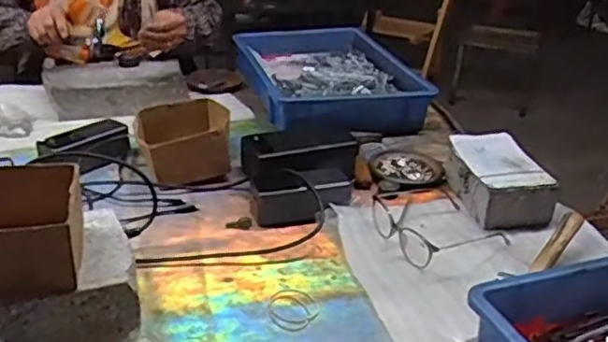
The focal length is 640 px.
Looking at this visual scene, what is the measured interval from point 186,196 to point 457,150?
0.372m

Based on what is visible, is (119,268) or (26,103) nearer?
(119,268)

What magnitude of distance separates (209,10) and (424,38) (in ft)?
3.709

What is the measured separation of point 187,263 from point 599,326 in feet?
1.436

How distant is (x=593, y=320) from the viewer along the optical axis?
62.9 centimetres

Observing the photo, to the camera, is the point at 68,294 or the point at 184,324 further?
the point at 184,324

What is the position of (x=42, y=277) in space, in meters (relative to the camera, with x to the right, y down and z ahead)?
(-0.224, 0.092, 0.547)

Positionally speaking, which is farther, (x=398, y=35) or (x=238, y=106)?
(x=398, y=35)

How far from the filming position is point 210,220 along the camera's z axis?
80.3 centimetres

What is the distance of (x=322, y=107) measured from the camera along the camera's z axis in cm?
98.2

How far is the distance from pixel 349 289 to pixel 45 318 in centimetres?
31.0

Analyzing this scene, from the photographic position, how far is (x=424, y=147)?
3.299ft

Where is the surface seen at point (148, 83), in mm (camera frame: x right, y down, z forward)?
(-259, -145, 1062)

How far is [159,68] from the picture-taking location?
114.8 centimetres

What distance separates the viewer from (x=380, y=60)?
1190 millimetres

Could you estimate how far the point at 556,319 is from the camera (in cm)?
62.2

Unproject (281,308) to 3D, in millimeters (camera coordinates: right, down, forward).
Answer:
(-24, 145, 671)

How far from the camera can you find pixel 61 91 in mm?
1012

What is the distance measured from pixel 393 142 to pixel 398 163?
84mm

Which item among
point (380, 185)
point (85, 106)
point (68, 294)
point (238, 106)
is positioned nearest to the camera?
point (68, 294)

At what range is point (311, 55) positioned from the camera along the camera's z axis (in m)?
1.296

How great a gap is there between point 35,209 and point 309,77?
678mm

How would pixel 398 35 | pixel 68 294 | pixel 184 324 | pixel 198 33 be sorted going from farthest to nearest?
pixel 398 35 > pixel 198 33 > pixel 184 324 > pixel 68 294
